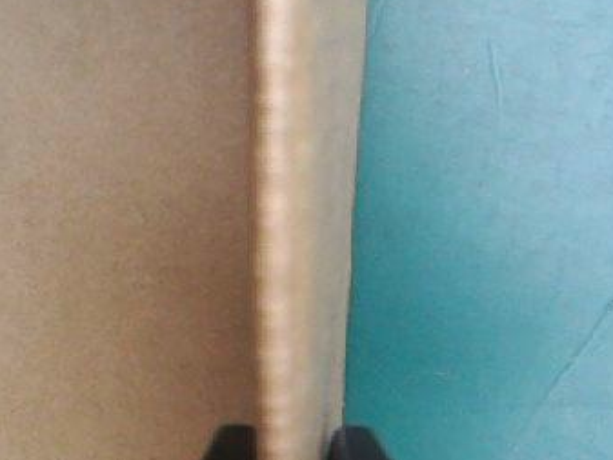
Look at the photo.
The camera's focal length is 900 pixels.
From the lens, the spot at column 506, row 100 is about 18.8 cm away.
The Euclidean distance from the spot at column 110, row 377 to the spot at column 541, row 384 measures 9.3 cm.
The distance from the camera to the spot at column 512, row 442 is 19.4 cm.
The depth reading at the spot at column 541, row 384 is 19.2 cm.
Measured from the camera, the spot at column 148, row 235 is 19.1 cm away.
